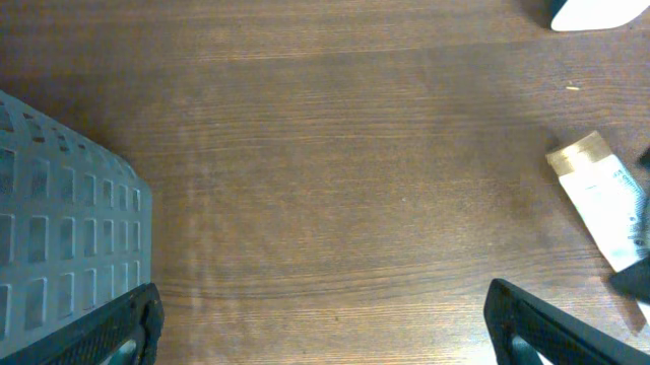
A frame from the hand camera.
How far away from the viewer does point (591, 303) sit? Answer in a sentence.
The distance between the lens and point (591, 303) is 0.330 m.
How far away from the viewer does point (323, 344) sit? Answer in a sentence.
The distance between the lens and point (323, 344) is 0.334 m.
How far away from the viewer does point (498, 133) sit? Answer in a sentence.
The distance between the lens and point (498, 133) is 0.363 m.
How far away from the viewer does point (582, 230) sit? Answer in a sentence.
The distance between the lens and point (582, 230) is 0.343 m.
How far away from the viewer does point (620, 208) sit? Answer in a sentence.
The distance between the lens and point (620, 208) is 0.309 m.
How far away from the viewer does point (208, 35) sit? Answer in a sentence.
The distance between the lens and point (208, 35) is 0.395 m.
